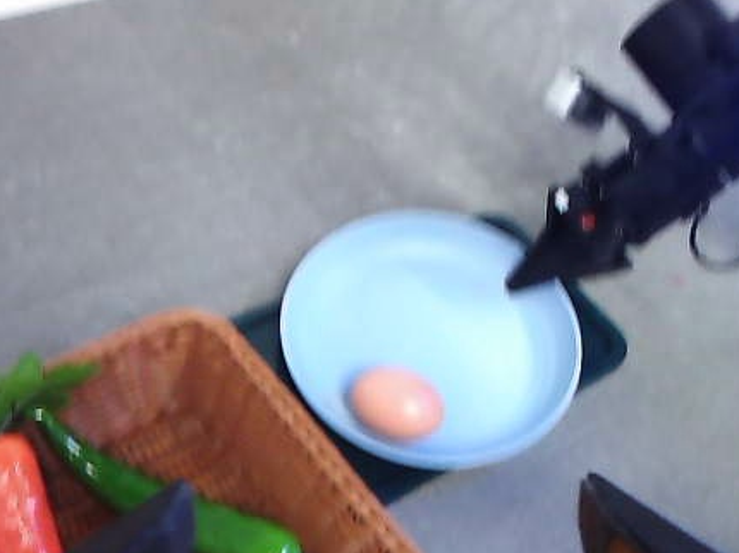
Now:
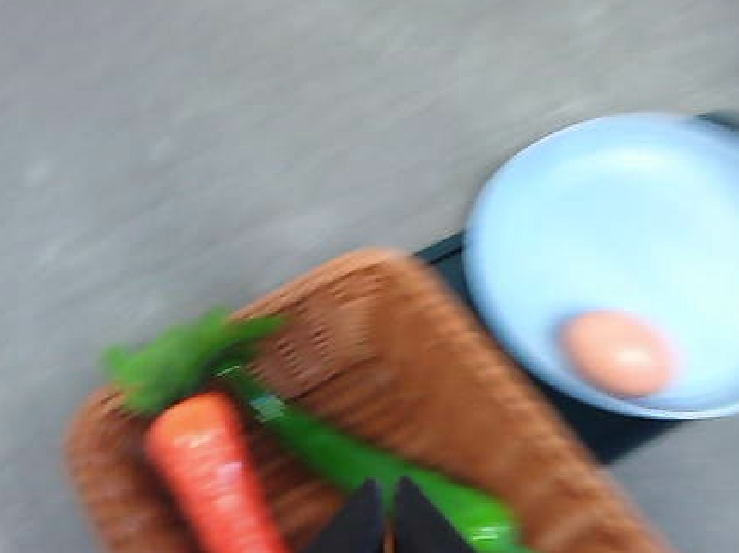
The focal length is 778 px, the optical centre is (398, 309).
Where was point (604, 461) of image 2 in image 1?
[382, 500]
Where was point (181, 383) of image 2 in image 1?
out of view
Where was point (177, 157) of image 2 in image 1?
[3, 221]
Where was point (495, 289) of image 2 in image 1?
[300, 351]
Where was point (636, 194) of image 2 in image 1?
[426, 277]
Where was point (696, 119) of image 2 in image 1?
[477, 219]
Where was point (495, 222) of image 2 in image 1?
[303, 293]
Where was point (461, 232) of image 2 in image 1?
[270, 302]
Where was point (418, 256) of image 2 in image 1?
[230, 320]
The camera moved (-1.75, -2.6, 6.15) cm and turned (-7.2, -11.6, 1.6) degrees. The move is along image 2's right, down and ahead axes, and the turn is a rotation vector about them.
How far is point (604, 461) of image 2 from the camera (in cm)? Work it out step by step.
Same point in image 1: (382, 500)
Lens distortion: small
With the camera's turn undone = (382, 500) rotated by (7.2, 11.6, -1.6) degrees = (544, 399)
Parallax in y = 399 − 461 = -62 px
Pixels from centre = 399 − 309 = 90 px
Depth = (focal length × move down − pixels from centre × move ahead) / parallax = (778 × (-2.6) − 90 × 6.15) / (-62) = (-2022.8 − 553.5) / (-62) = -2576.3 / (-62) = 41.6 cm
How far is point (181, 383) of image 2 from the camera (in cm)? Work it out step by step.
Same point in image 1: out of view, so can't triangulate
Depth ≈ 37.7 cm
